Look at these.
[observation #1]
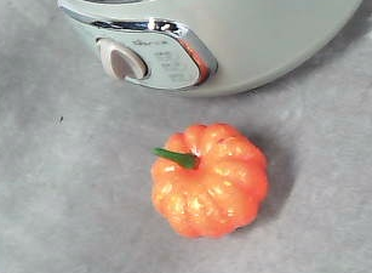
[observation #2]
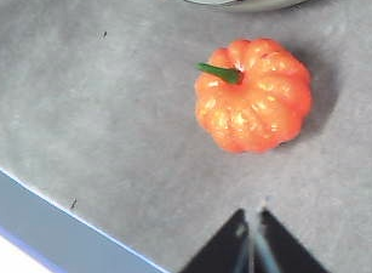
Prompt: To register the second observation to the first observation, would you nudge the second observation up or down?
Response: Down.

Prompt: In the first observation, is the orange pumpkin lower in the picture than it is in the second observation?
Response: Yes.

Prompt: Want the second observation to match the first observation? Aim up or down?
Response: Up.

